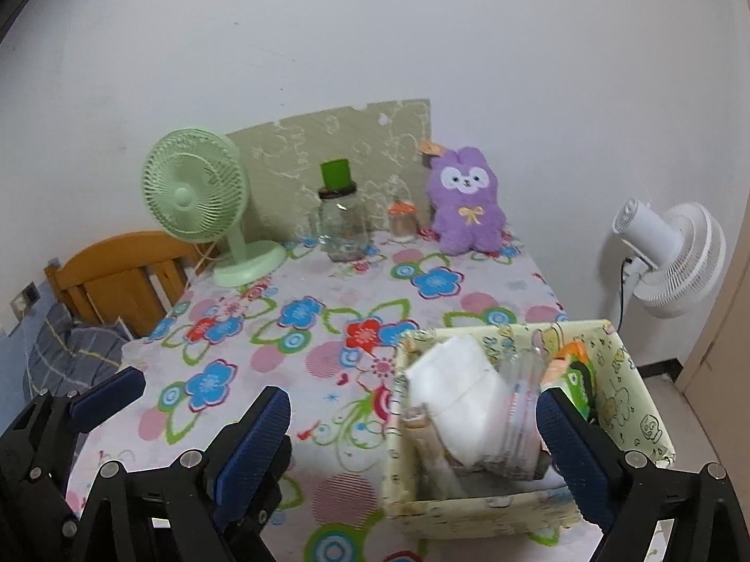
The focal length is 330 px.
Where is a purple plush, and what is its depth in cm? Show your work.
Location: (463, 183)
Edges: (434, 207), (496, 196)
Span in the image = sqrt((496 - 434)**2 + (207 - 196)**2) = 63 px
True span ~ 11.8 cm
Depth = focal length * true span / span in the image = 330 * 11.8 / 63 = 61.8 cm
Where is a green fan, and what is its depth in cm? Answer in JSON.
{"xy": [193, 174], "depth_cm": 40.1}
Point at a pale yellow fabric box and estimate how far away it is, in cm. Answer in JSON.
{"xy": [624, 405], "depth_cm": 21.3}
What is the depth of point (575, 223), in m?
0.714
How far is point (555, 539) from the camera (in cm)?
19.4
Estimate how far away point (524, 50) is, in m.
0.486
